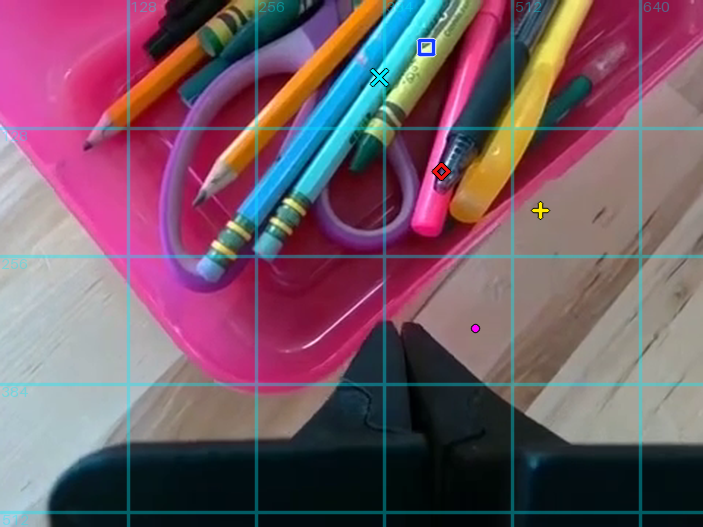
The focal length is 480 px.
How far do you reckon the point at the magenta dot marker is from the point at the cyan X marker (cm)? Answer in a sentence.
Measured in 3D, the distance from the point at the magenta dot marker to the point at the cyan X marker is 8.2 cm.

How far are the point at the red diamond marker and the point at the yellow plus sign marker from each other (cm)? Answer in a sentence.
The direct distance between the point at the red diamond marker and the point at the yellow plus sign marker works out to 4.4 cm.

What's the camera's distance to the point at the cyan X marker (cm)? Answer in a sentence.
The camera sees the point at the cyan X marker at a depth of 13.8 cm.

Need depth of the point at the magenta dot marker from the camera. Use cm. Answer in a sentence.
The point at the magenta dot marker sits 15.0 cm from the camera.

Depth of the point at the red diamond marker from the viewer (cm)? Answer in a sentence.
Judging by eye, the point at the red diamond marker is 13.6 cm from the camera.

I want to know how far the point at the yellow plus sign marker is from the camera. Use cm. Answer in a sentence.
The camera depth at the point at the yellow plus sign marker is 15.7 cm.

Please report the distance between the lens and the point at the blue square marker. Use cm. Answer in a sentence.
Relative to the camera, the point at the blue square marker sits at a depth of 14.0 cm.

